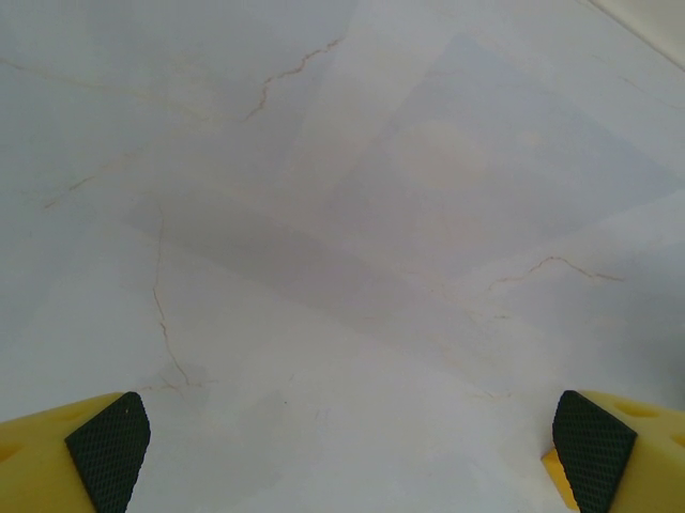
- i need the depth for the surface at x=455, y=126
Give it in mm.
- 294 mm
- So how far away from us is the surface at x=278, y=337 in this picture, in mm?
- 210 mm
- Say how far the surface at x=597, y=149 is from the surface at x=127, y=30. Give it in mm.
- 351 mm
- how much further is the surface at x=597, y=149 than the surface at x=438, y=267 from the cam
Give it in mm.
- 90 mm
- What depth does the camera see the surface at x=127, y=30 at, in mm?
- 227 mm
